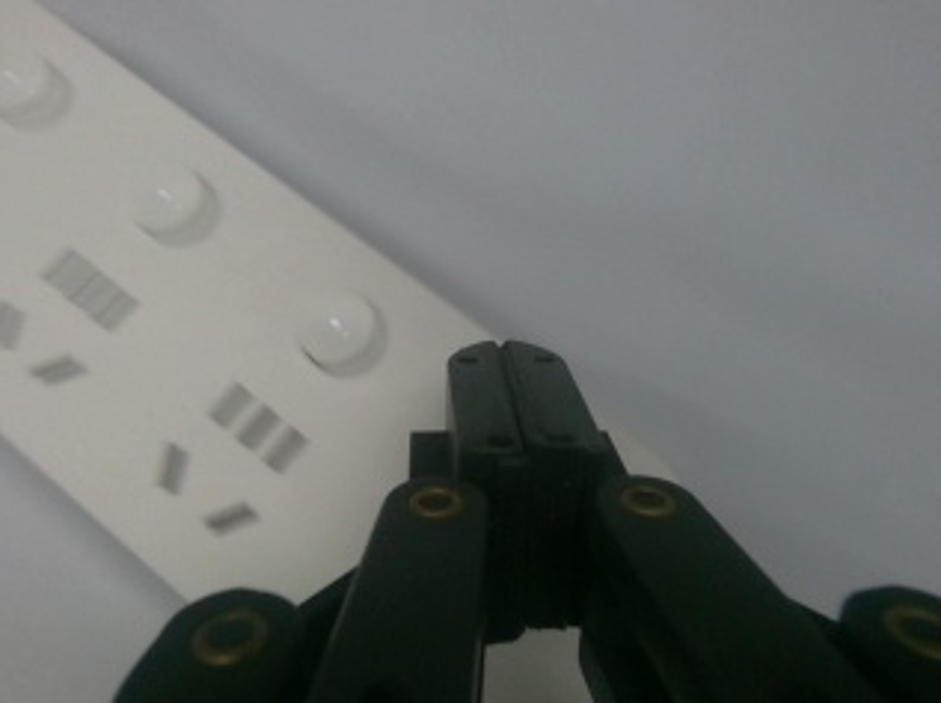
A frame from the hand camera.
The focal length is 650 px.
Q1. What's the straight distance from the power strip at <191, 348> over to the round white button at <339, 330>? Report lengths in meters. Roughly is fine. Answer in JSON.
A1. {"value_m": 0.03}

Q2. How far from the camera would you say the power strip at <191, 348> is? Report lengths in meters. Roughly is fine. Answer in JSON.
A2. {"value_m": 0.11}

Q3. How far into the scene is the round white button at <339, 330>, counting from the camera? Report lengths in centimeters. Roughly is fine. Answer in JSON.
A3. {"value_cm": 11}

